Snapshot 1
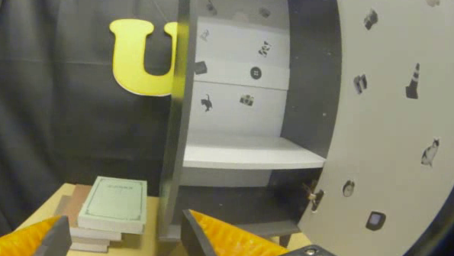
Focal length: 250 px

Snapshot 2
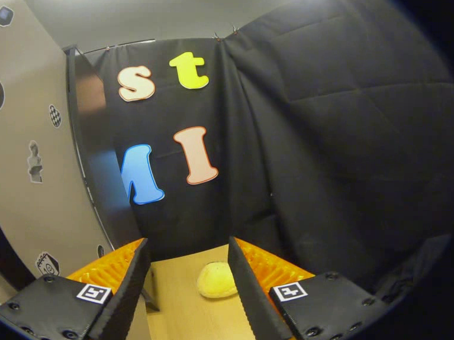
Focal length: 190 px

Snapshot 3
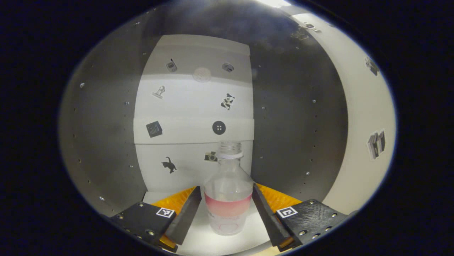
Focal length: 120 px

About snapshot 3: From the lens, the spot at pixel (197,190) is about 13 centimeters away.
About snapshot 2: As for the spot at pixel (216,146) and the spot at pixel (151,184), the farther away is the spot at pixel (216,146).
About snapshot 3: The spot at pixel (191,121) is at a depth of 29 centimeters.
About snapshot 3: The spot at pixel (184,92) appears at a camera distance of 28 centimeters.
